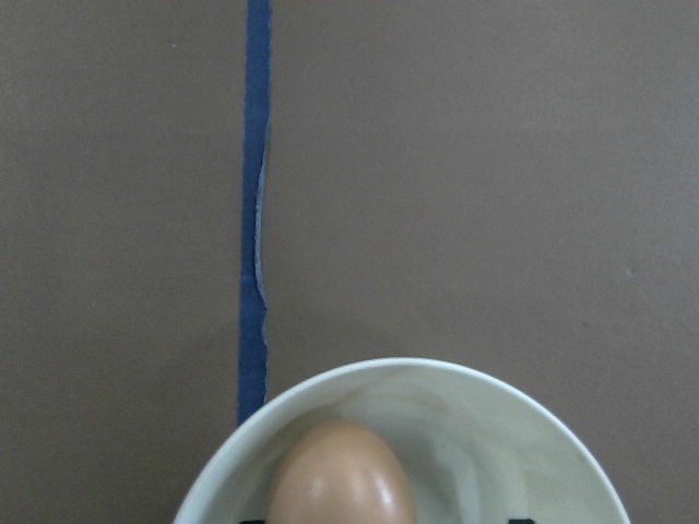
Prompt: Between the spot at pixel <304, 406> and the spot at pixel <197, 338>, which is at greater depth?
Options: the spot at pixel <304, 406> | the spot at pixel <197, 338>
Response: the spot at pixel <197, 338>

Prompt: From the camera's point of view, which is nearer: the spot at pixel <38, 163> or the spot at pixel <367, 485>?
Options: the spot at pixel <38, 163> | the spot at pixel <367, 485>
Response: the spot at pixel <367, 485>

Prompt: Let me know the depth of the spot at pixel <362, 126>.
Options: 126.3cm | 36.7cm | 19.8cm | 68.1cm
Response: 19.8cm

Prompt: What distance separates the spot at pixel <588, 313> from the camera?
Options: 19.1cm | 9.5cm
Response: 19.1cm

